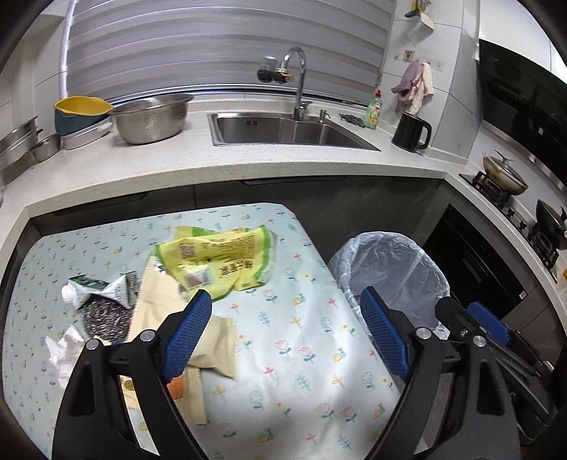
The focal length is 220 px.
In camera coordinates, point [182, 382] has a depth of 6 inches.
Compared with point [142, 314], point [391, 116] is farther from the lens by 32 inches.
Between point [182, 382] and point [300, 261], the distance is 10 inches.
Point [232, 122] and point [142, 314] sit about 33 inches from each other.
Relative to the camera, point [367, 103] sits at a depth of 43 inches.
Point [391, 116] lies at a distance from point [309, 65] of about 21 inches.
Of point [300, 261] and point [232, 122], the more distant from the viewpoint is point [232, 122].
